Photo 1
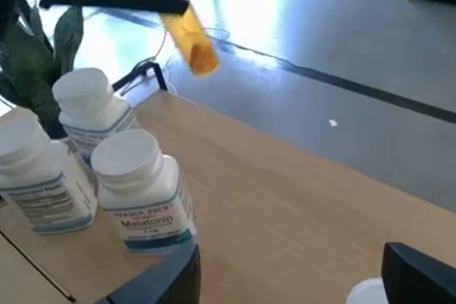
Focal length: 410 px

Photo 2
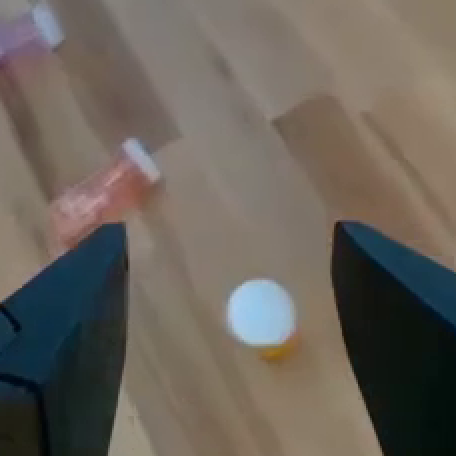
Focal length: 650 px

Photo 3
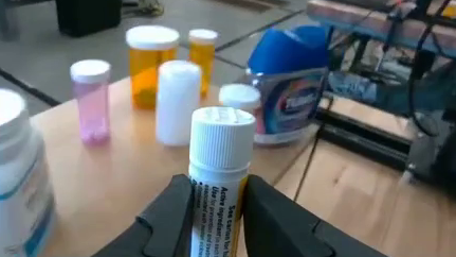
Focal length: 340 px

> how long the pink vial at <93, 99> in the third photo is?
65 millimeters
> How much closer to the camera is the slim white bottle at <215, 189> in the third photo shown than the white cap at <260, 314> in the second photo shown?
154 millimeters
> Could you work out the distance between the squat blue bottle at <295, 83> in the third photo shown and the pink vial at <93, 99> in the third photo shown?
148 millimeters
